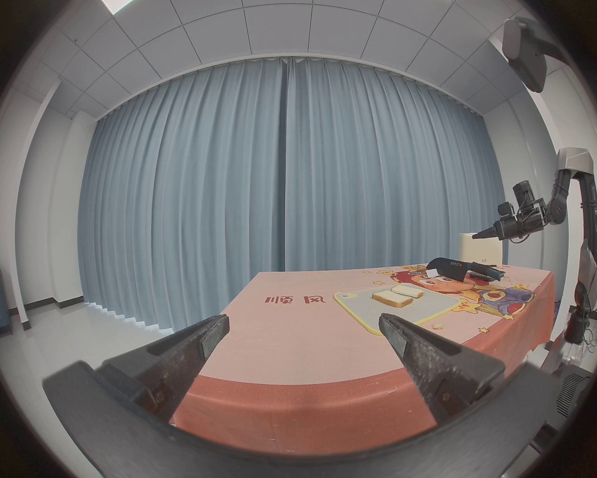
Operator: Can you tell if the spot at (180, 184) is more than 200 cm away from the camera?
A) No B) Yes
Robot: A)
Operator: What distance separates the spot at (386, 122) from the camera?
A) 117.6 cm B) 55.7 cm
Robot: A)
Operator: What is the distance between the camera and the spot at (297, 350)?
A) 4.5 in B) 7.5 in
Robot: B)
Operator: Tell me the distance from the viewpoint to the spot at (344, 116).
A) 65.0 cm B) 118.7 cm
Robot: B)
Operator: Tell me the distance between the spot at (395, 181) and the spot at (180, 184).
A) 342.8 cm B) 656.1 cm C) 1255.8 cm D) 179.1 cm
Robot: D)
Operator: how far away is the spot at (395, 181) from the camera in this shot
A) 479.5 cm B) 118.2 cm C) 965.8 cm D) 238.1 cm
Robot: B)
